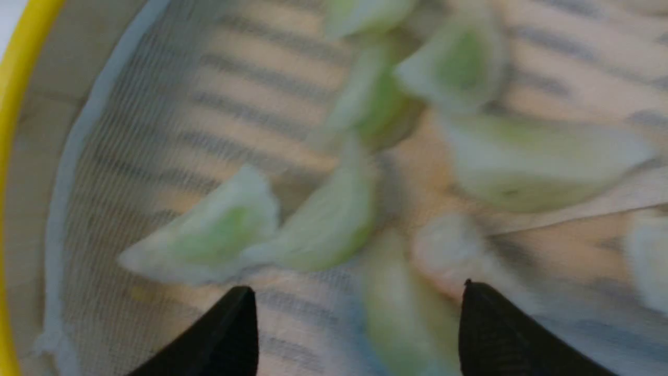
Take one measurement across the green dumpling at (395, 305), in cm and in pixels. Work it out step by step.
True size: about 2.5 cm
Edge pixels: (364, 310), (447, 299)
Apparent size = sqrt((447 - 364)^2 + (310 - 299)^2) = 84 px
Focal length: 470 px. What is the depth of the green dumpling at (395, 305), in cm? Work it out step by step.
Distance from the camera = focal length * true size / apparent size = 470 * 2.5 / 84 = 14.0 cm
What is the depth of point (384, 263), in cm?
13.8
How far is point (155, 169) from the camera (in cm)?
14.7
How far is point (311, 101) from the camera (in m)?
0.145
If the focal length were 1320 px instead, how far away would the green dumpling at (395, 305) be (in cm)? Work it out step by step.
Distance from the camera = focal length * true size / apparent size = 1320 * 2.5 / 84 = 39.3 cm
